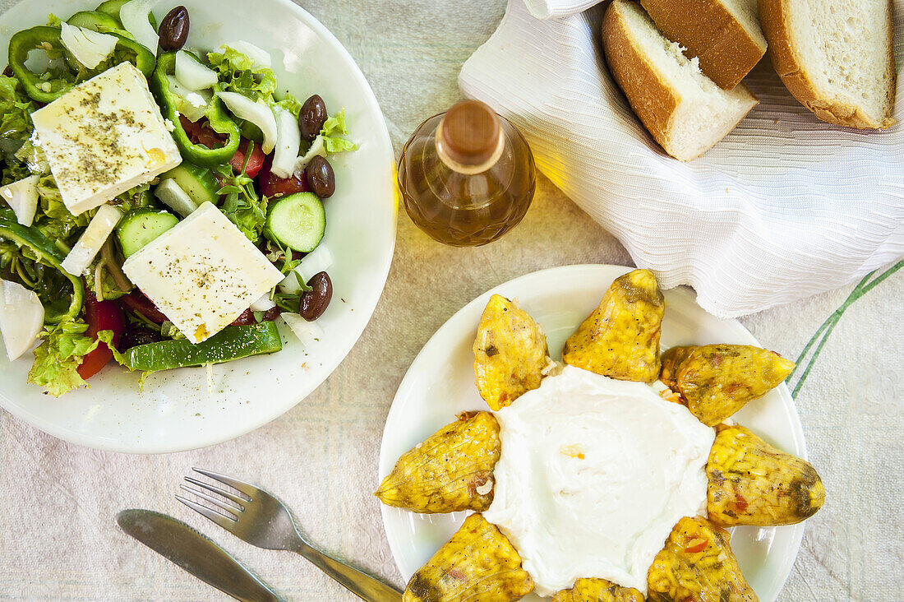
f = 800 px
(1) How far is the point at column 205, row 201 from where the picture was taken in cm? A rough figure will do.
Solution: Approximately 44 cm
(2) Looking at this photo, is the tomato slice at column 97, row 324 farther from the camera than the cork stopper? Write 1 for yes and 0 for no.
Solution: 1
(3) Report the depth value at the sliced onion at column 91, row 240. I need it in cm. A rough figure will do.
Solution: Approximately 42 cm
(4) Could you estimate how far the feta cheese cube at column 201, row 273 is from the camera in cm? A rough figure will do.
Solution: Approximately 43 cm
